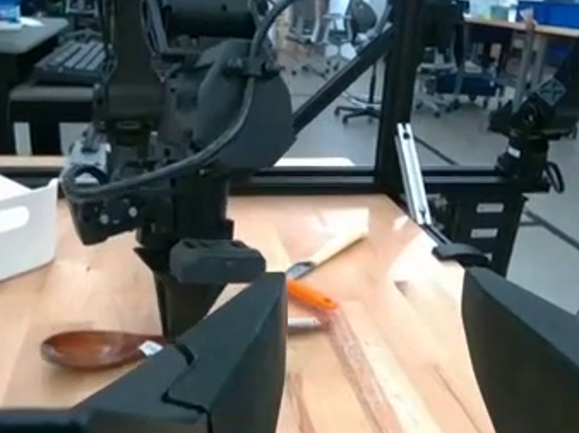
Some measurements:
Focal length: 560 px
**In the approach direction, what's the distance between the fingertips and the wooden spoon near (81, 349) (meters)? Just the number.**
0.245

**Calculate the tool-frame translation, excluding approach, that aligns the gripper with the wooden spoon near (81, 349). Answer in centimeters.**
18.6 left and 19.2 down

